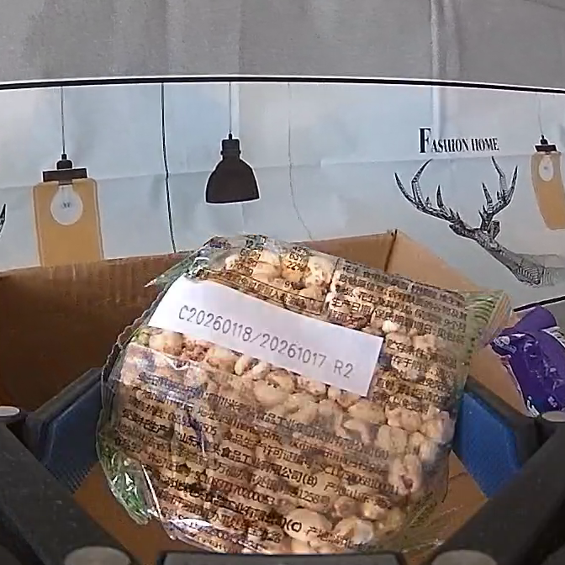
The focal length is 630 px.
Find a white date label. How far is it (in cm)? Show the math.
Position in the image: (329, 353)
Opposite edges: (163, 297), (375, 368)
Size in the image = √((375 − 163)² + (368 − 297)²) = 224 px
Actual size ≈ 5.0 cm
Depth = focal length × actual size / size in the image = 630 × 5.0 / 224 = 14.1 cm
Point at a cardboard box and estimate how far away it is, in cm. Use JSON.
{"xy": [44, 327], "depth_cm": 33.8}
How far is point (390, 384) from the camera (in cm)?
12.9
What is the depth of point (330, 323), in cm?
13.7
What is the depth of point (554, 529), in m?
0.07
